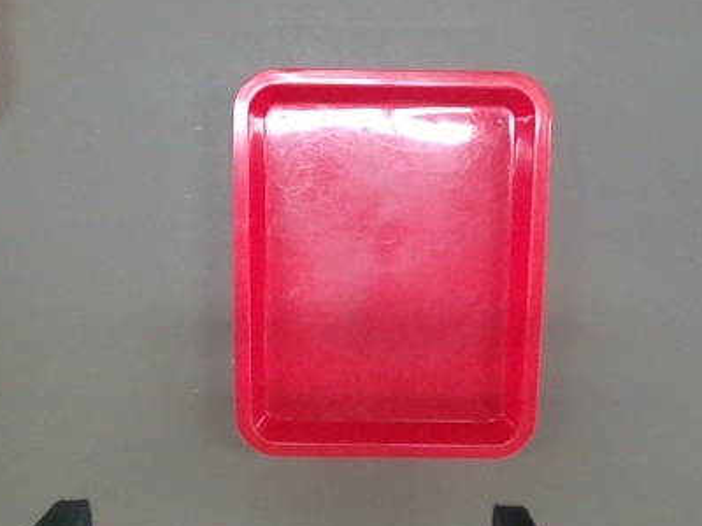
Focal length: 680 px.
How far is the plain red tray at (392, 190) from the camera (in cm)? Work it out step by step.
True size: about 32.8 cm
Opposite edges: (387, 456), (393, 72)
Size in the image = sqrt((393 - 387)^2 + (456 - 72)^2) = 384 px
Distance = focal length * true size / size in the image = 680 * 32.8 / 384 = 58.1 cm
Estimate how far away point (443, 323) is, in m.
0.613
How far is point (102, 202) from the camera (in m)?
0.601
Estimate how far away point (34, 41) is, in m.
0.583
